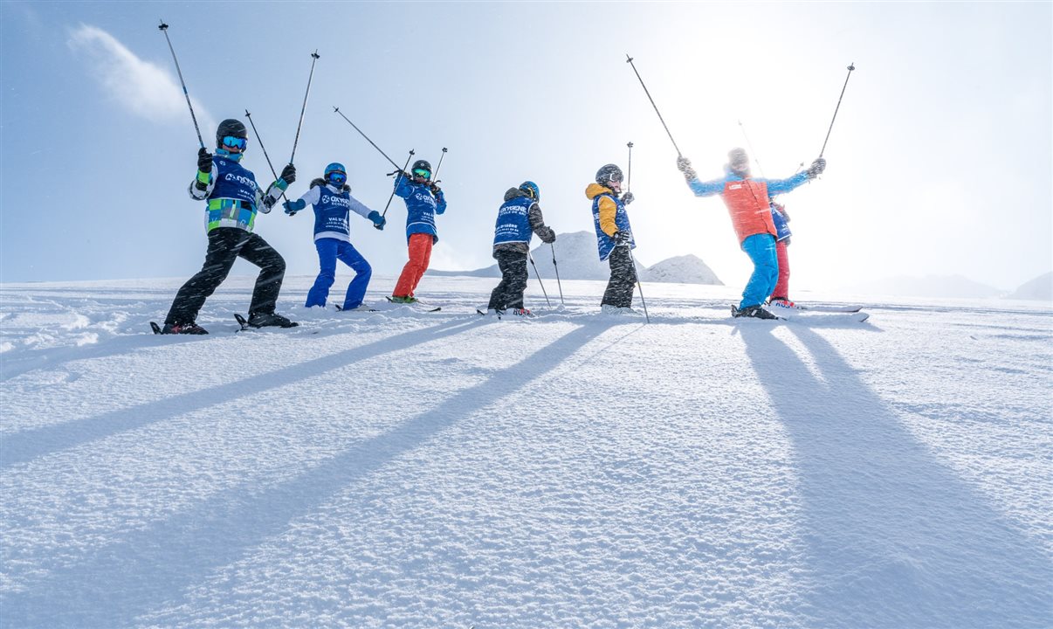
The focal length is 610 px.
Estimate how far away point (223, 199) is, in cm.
437.9
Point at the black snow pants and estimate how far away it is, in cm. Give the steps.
Pixel: (220, 269)
Edge pixels: (164, 320), (276, 251)
Apparent size = √((276 - 164)² + (320 - 251)²) = 132 px
True size ≈ 95.0 cm
Distance = focal length × true size / apparent size = 610 × 95.0 / 132 = 439.0 cm
